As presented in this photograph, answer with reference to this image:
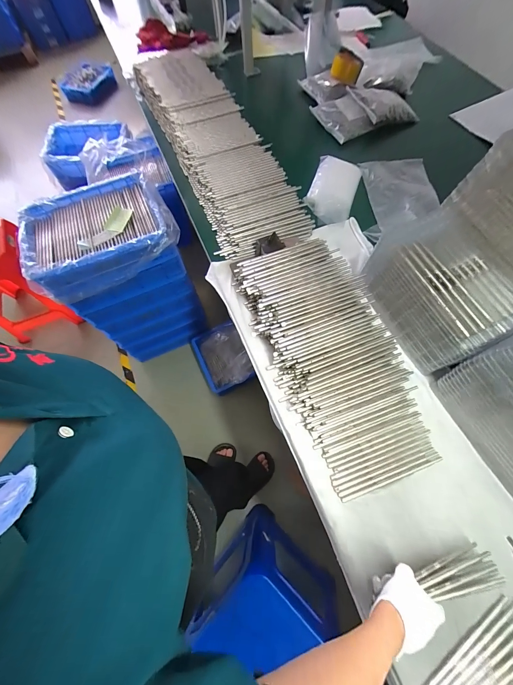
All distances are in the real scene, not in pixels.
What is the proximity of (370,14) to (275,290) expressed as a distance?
133.5 cm

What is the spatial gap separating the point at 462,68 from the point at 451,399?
1117 mm

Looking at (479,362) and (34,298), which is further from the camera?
(34,298)

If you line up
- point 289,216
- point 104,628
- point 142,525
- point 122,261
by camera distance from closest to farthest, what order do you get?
point 104,628
point 142,525
point 289,216
point 122,261

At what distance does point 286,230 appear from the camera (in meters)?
0.72

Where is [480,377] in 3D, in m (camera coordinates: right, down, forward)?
(0.384, 0.059, 0.467)

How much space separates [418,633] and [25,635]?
1.590ft

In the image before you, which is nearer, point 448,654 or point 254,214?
point 448,654

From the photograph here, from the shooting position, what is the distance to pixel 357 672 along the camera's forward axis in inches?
10.56

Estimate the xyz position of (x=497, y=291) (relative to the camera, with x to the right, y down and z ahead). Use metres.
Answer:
(0.450, -0.095, 0.511)

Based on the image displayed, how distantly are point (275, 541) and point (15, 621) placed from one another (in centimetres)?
93.3

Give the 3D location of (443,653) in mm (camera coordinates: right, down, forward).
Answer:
(279, 465, 408)

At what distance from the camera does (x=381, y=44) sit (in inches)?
40.97

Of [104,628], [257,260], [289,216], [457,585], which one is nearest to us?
[104,628]

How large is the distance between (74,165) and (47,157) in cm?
11.6

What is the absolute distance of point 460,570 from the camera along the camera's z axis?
41.9 centimetres

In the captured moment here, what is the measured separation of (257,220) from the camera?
2.366 ft

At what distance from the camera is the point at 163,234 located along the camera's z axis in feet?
2.65

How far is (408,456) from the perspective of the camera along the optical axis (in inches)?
20.67

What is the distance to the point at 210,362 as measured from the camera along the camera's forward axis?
4.188 feet

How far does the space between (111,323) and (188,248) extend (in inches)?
29.26

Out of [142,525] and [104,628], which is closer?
[104,628]

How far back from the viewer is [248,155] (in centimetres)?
80.8
